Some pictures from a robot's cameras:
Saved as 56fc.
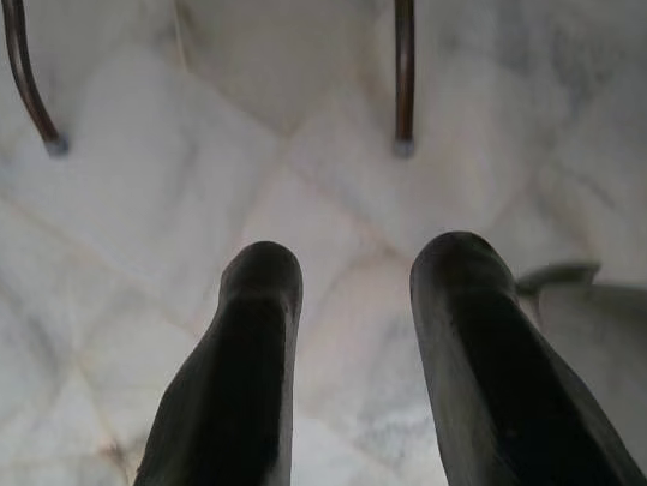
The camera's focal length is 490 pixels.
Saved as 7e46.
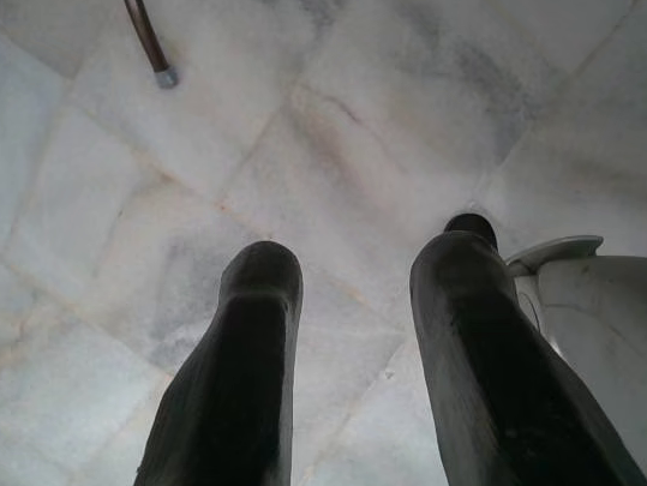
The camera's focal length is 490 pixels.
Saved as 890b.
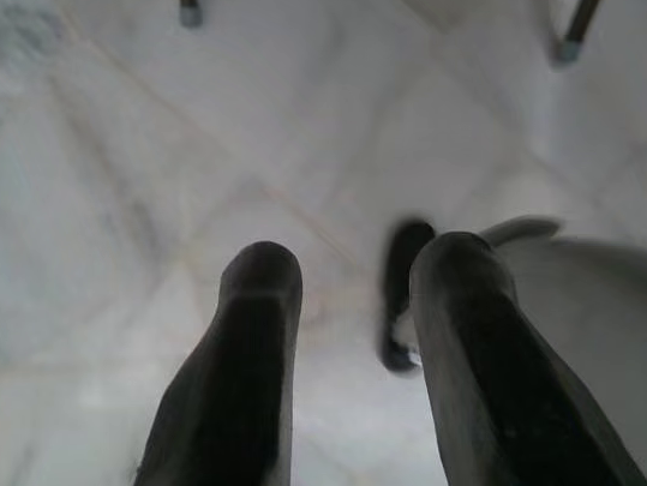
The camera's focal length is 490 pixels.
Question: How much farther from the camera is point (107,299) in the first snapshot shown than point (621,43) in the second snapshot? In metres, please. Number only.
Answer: 0.089

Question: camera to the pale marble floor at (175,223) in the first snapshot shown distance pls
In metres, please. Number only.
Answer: 0.636

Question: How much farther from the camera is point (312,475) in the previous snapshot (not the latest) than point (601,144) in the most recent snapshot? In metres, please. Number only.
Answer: 0.089

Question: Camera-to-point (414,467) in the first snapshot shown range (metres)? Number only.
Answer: 0.630

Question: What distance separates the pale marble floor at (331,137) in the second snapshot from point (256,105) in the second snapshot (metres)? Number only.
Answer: 0.105

